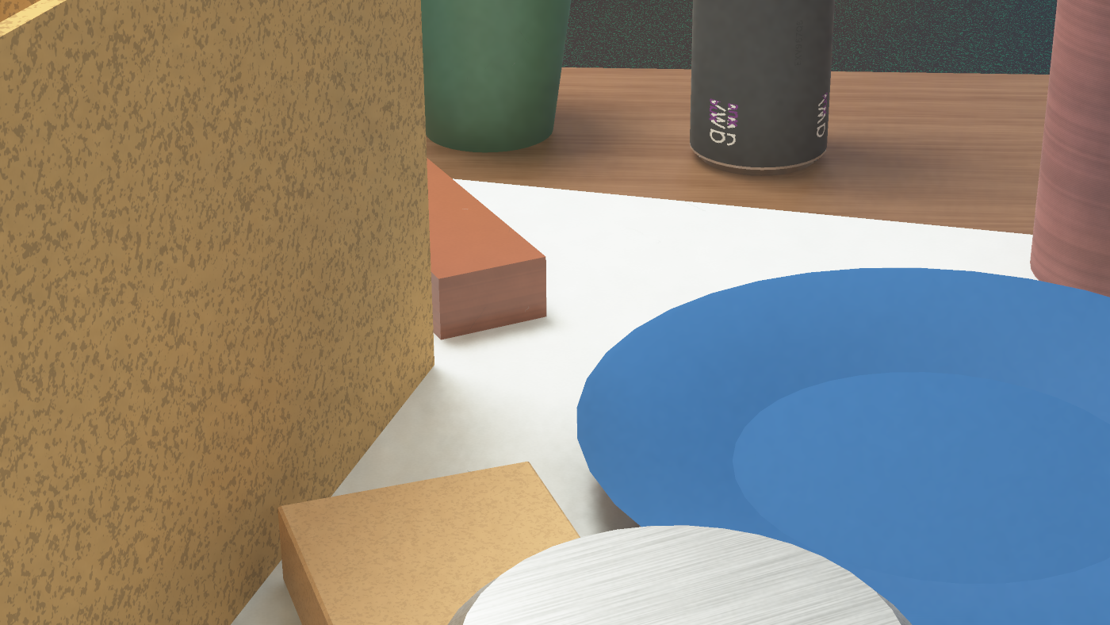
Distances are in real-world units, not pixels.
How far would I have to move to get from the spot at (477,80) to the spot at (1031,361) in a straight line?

~26.2 cm

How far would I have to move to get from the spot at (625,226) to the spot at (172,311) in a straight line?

~29.4 cm

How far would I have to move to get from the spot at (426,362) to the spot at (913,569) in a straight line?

~17.4 cm

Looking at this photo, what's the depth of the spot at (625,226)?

~71.0 cm

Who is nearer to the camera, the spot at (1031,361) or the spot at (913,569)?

the spot at (913,569)

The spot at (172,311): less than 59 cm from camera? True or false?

true

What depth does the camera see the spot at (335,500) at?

~49.7 cm

